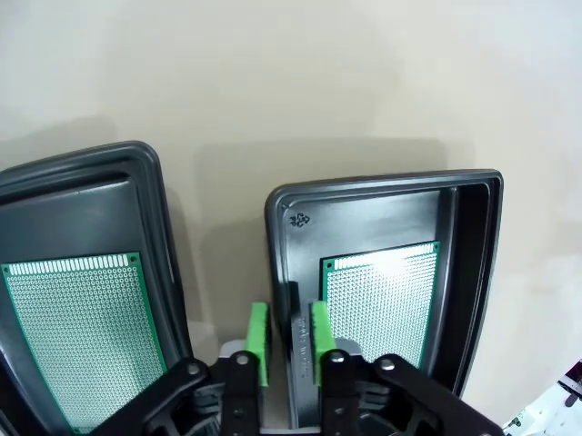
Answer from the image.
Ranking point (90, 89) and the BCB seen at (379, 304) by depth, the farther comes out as the BCB seen at (379, 304).
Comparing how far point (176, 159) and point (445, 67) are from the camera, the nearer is point (176, 159).
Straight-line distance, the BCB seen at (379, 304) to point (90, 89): 18.0 centimetres.
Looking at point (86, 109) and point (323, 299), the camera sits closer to point (86, 109).
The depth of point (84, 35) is 10.8 centimetres.
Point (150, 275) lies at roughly 14.2 centimetres from the camera.
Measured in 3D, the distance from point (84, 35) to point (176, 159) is 7.6 centimetres.
